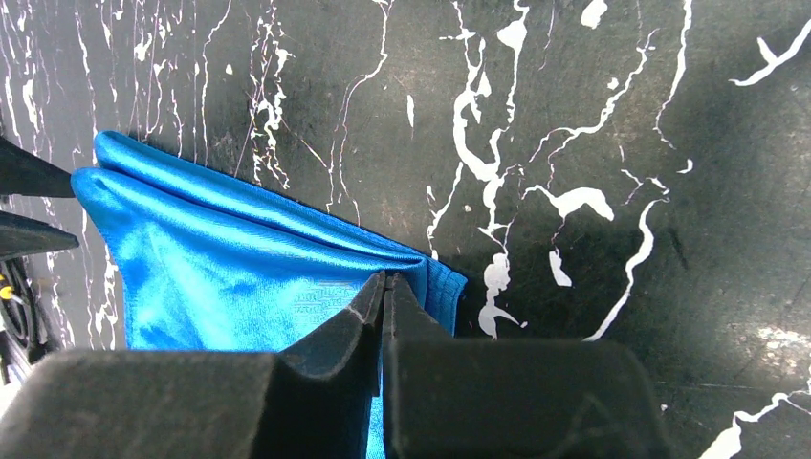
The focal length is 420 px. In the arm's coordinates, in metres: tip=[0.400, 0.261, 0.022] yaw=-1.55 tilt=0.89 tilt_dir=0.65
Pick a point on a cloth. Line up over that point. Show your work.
Cloth: pixel (243, 267)
Spot straight below the gripper: (396, 277)
Gap right in the image ~ -0.091 m
Gap up in the image ~ -0.010 m, ignoring height (the point only appears above the landing spot because of the viewpoint)
Image right, in the arm's axes = (cos(yaw), sin(yaw)) = (cos(-1.55), sin(-1.55)) = (0.021, -1.000)
Image up, in the arm's axes = (-sin(yaw), cos(yaw)) = (1.000, 0.021)
Move = gap right * image right + gap up * image up = -0.091 * (0.021, -1.000) + (-0.010) * (1.000, 0.021) = (-0.012, 0.091) m
New position = tip + move = (0.400, 0.261) + (-0.012, 0.091) = (0.388, 0.352) m
Distance to move = sqrt((-0.012)**2 + 0.091**2) = 0.092 m
Lined up before the move (within 0.02 m)? 0.092 >= 0.02, so no
